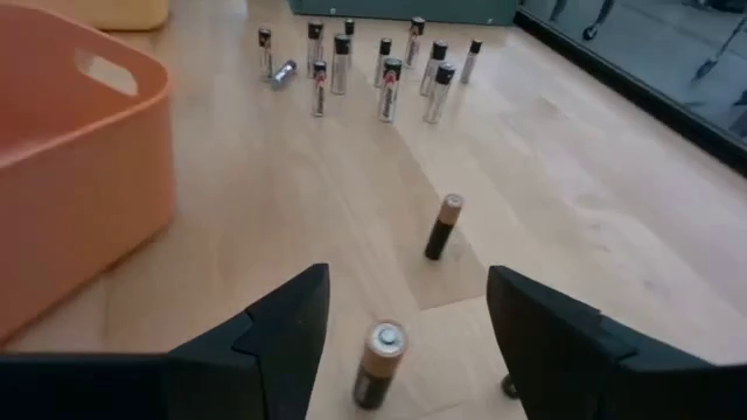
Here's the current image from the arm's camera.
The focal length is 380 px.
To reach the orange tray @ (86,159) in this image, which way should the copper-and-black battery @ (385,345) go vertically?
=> Up
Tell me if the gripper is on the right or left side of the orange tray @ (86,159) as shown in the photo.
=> Right
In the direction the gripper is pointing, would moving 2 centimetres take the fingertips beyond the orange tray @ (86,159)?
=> No
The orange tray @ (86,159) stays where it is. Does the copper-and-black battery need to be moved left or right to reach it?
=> Left
